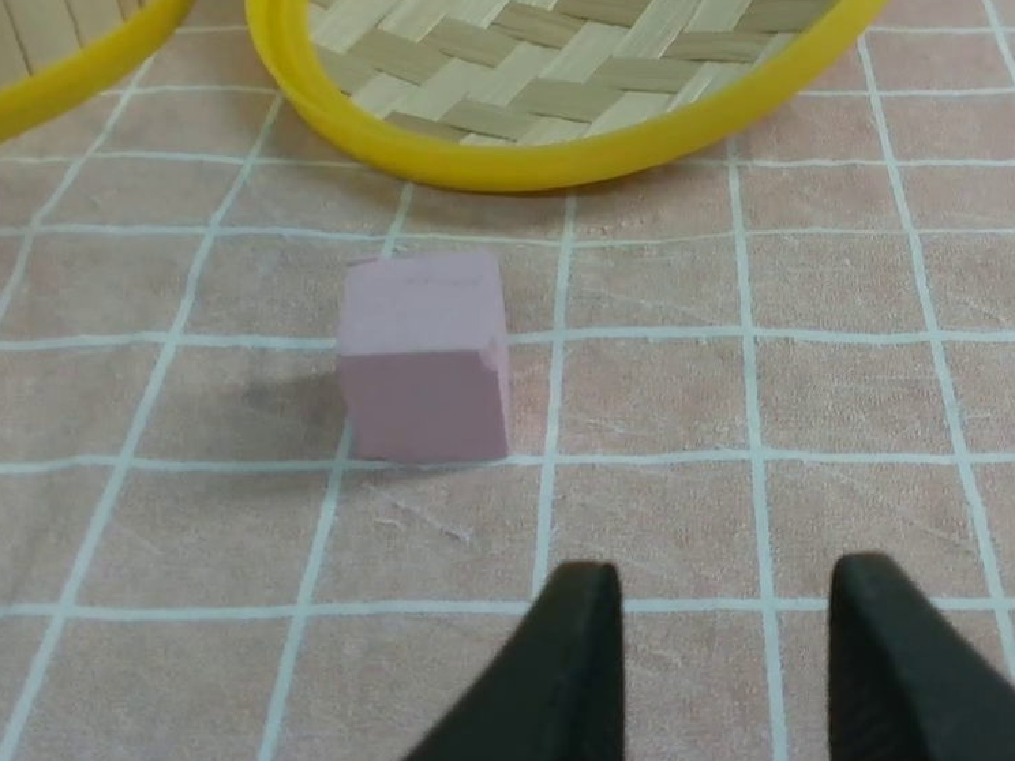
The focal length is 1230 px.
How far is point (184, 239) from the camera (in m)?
0.35
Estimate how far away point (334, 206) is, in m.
0.36
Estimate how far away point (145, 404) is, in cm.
30.0
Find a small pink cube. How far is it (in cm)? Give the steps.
Location: (424, 312)
Edges: (418, 255), (428, 462)
Apparent size = √((428 − 418)² + (462 − 255)²) = 207 px
Real size ≈ 4.8 cm
Depth = focal length × real size ÷ apparent size = 1230 × 4.8 ÷ 207 = 28.5 cm
